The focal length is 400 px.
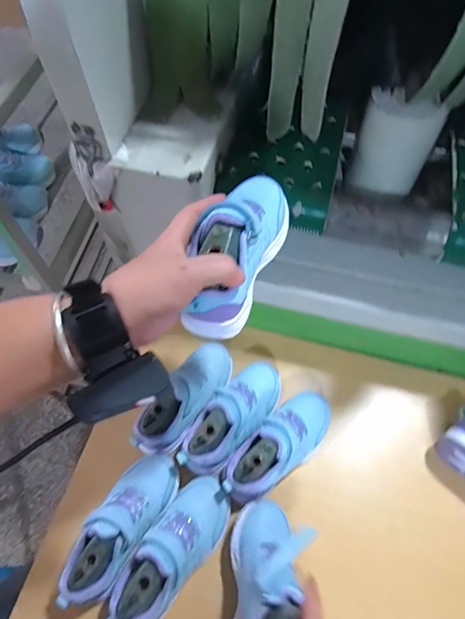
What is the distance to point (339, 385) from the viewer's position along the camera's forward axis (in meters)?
0.615

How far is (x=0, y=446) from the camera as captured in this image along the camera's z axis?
131.0 cm

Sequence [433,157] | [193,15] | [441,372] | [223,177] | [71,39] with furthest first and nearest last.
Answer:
[441,372], [433,157], [223,177], [193,15], [71,39]

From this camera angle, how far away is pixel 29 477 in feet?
4.145

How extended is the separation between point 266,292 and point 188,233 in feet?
0.812

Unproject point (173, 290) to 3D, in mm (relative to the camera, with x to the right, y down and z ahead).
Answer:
(-43, -14, 293)

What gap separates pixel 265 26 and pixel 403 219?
26.3cm

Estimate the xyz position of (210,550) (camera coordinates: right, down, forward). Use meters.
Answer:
(-0.027, 0.292, 0.485)

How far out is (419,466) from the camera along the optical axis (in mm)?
568

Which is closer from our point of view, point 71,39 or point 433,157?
point 71,39

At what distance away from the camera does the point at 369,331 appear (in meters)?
0.593

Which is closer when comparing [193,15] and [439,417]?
[193,15]

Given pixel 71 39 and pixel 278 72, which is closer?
pixel 71 39

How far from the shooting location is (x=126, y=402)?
285 mm

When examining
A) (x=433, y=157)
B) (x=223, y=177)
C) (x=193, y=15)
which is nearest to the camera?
(x=193, y=15)

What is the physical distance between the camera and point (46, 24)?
338mm

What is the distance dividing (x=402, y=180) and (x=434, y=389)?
0.316 m

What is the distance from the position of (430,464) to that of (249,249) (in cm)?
44.1

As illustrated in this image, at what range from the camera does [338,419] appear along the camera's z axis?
1.960ft

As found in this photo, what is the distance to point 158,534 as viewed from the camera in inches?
17.98

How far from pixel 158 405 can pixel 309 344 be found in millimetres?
260

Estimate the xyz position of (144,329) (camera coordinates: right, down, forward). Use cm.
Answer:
(-6.6, 1.5, 30.1)

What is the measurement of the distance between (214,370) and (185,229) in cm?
29.2
